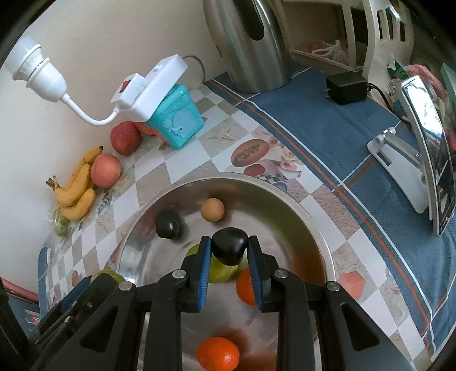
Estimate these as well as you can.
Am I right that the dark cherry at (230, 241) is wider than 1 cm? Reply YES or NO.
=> YES
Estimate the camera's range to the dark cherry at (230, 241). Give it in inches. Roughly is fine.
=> Somewhere near 4 in.
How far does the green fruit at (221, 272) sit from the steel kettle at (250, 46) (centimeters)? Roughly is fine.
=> Estimated: 33 cm.
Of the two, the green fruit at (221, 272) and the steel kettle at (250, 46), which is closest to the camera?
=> Should be the green fruit.
